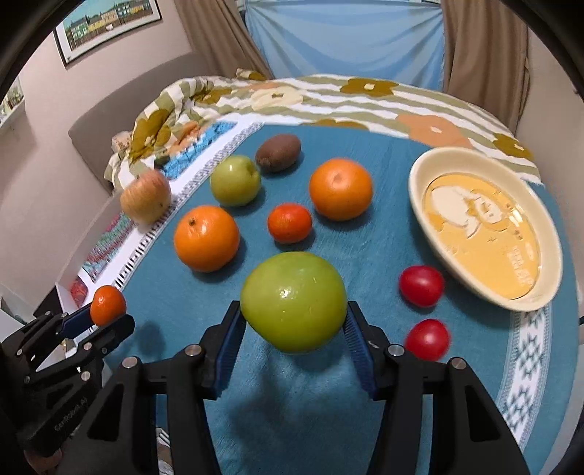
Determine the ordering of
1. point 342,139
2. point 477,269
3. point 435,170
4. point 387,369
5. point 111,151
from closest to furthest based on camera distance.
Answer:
point 387,369 → point 477,269 → point 435,170 → point 342,139 → point 111,151

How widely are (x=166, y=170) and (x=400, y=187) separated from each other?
365mm

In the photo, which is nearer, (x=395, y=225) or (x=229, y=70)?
(x=395, y=225)

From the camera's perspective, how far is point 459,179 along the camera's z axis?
0.201 meters

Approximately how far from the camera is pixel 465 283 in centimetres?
12.2

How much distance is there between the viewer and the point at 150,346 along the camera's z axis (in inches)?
6.56

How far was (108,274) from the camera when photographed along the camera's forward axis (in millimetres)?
228

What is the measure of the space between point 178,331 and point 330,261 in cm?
14.8

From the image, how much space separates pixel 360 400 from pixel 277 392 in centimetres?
5.7

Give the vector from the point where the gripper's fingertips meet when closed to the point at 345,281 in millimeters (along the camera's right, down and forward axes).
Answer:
(41, -12, 43)

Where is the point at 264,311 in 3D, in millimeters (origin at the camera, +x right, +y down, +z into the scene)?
(-12, 26, 91)

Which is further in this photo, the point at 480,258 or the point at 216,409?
the point at 480,258

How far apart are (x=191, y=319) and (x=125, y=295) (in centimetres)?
11.0

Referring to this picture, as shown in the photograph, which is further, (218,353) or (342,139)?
(342,139)

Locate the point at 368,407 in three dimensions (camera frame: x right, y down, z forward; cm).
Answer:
(5.1, 10.5, 11.7)

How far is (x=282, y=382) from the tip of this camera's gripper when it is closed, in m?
0.057

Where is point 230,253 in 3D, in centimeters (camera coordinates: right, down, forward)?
(-5.2, 0.3, 18.6)

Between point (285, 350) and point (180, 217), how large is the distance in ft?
0.747

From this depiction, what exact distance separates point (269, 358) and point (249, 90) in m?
1.239

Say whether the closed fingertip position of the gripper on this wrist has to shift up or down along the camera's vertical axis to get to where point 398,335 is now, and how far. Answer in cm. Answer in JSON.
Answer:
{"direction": "down", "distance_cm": 2.5}

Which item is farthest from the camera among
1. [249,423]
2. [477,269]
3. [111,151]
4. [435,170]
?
[111,151]

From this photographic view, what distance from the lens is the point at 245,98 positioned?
0.912 m

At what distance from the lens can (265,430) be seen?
118 mm

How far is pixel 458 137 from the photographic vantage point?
541mm

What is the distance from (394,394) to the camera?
51mm

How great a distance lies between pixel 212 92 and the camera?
1025 mm

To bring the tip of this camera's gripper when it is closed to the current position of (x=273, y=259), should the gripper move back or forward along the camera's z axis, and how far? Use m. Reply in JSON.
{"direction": "back", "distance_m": 0.023}
